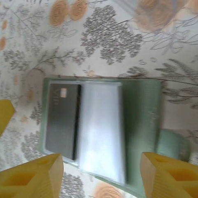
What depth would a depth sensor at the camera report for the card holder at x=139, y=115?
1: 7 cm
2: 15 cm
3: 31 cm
2: 15 cm
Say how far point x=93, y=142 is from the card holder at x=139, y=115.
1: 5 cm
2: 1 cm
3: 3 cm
1: 5 cm
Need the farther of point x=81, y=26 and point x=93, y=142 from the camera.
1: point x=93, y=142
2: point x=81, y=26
2: point x=81, y=26
